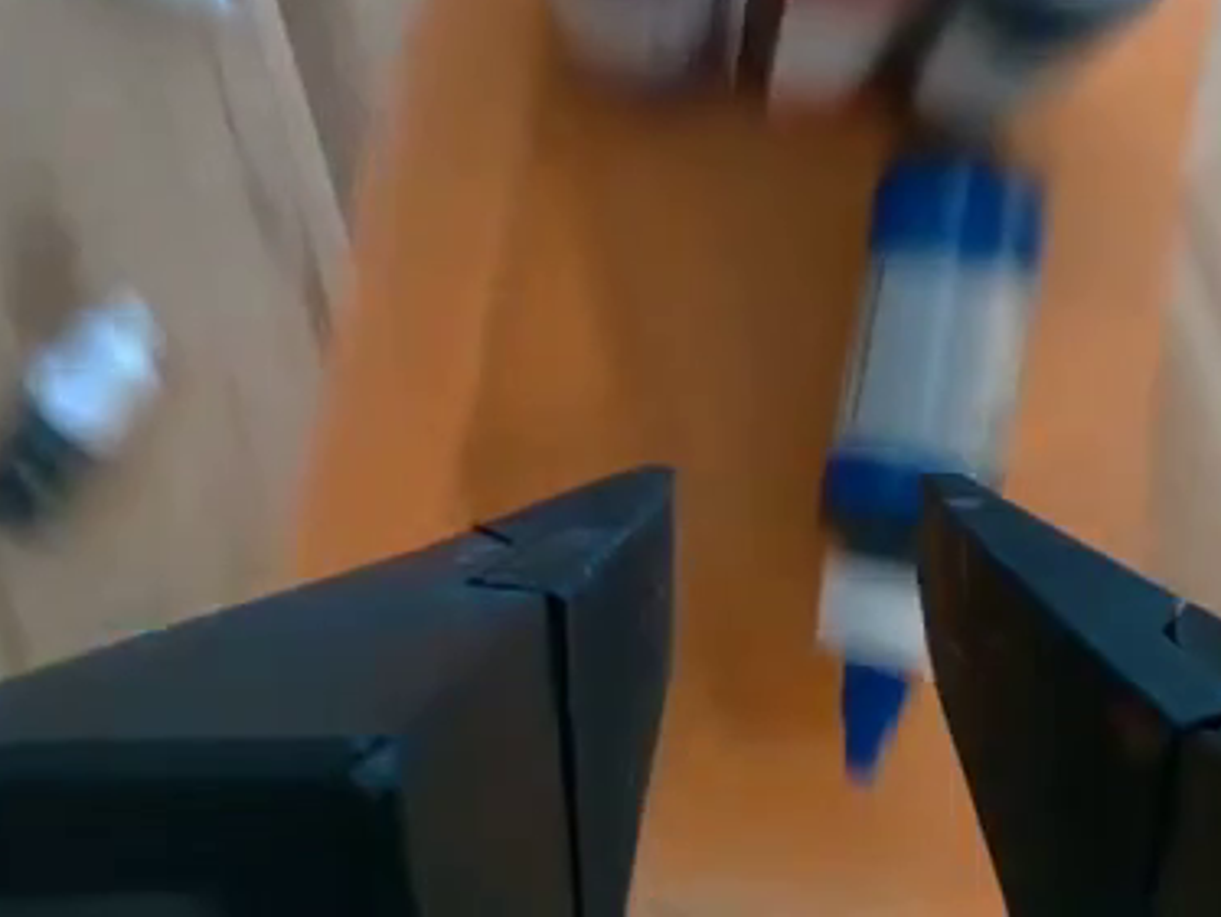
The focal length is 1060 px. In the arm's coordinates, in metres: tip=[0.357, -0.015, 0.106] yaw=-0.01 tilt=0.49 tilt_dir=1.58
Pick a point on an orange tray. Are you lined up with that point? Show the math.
Orange tray: pixel (625, 331)
Going straight down, the gripper lands at: (767, 490)
Offset right in the picture ≈ -0.030 m
Offset up in the picture ≈ 0.034 m
Picture right, in the arm's axes = (cos(yaw), sin(yaw)) = (cos(-0.01), sin(-0.01)) = (1.000, -0.010)
Picture up, in the arm's axes = (-sin(yaw), cos(yaw)) = (0.010, 1.000)
Move = offset right · picture right + offset up · picture up = -0.030 · (1.000, -0.010) + 0.034 · (0.010, 1.000) = (-0.030, 0.034) m
New position = tip + move = (0.357, -0.015) + (-0.030, 0.034) = (0.327, 0.019) m
Length of the move = √((-0.030)² + 0.034²) = 0.045 m
Lined up (within 0.02 m)? 0.045 ≥ 0.02, so no
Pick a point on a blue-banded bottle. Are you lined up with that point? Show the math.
Blue-banded bottle: pixel (919, 445)
Going straight down, the gripper lands at: (767, 490)
Offset right in the picture ≈ 0.026 m
Offset up in the picture ≈ 0.008 m
Picture right, in the arm's axes = (cos(yaw), sin(yaw)) = (cos(-0.01), sin(-0.01)) = (1.000, -0.010)
Picture up, in the arm's axes = (-sin(yaw), cos(yaw)) = (0.010, 1.000)
Move = offset right · picture right + offset up · picture up = 0.026 · (1.000, -0.010) + 0.008 · (0.010, 1.000) = (0.026, 0.008) m
New position = tip + move = (0.357, -0.015) + (0.026, 0.008) = (0.383, -0.007) m
Length of the move = √(0.026² + 0.008²) = 0.027 m
Lined up (within 0.02 m)? 0.027 ≥ 0.02, so no
